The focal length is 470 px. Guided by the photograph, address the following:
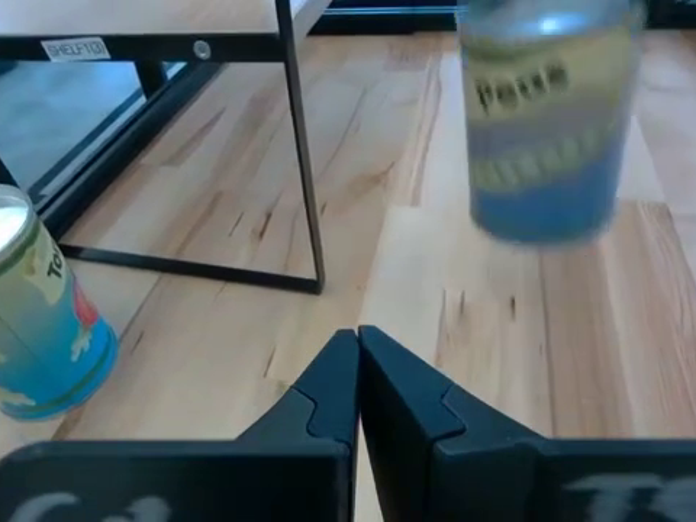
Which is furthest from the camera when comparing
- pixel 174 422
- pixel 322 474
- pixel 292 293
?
pixel 292 293

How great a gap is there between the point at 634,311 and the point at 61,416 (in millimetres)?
301

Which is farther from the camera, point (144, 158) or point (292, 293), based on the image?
point (144, 158)

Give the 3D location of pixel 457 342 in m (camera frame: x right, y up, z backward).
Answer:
(0.056, -0.043, -0.248)

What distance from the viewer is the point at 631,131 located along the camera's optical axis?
376 mm

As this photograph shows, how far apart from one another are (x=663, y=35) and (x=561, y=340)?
417 millimetres

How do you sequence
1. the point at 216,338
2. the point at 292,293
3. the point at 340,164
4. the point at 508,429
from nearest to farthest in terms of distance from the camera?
1. the point at 508,429
2. the point at 216,338
3. the point at 292,293
4. the point at 340,164

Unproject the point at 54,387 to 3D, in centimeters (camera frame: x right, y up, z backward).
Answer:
(-14.1, -6.1, -21.3)

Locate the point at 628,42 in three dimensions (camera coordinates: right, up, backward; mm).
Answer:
(105, 82, -185)

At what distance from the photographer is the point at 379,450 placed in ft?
0.279

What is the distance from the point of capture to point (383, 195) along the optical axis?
338 millimetres

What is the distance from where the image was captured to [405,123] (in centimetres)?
40.5

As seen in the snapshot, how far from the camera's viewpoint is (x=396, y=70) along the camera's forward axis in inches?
18.86

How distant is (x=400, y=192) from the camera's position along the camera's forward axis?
33.9 cm

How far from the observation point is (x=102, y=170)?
14.17 inches

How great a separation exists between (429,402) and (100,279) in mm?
281

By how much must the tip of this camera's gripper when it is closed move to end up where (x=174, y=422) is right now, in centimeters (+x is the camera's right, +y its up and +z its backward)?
(-8.6, -5.9, -11.1)

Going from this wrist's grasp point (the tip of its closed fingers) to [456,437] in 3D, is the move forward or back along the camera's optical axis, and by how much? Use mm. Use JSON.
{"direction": "back", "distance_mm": 50}

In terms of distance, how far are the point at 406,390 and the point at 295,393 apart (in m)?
0.017

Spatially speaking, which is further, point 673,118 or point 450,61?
point 450,61

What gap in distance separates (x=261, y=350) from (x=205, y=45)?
15.0 centimetres

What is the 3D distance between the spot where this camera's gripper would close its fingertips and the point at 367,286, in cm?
16.9

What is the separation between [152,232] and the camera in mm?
321

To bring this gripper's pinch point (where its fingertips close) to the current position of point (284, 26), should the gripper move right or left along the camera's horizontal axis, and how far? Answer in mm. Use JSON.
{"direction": "left", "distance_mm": 25}

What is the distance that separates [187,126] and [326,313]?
0.852ft

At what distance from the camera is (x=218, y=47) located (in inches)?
7.13

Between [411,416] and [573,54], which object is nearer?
[411,416]
